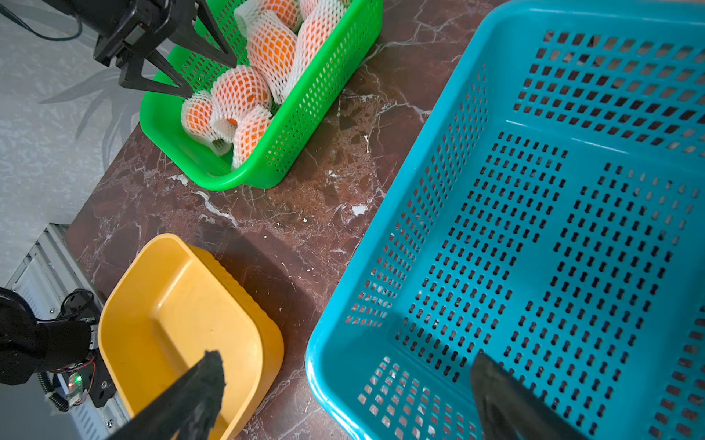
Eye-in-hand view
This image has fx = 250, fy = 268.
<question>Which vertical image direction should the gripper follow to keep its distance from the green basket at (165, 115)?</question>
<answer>down</answer>
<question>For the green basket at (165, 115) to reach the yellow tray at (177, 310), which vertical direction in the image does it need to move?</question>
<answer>down</answer>
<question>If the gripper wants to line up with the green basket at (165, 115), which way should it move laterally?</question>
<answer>left</answer>
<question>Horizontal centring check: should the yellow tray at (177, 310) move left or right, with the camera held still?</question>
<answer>right</answer>
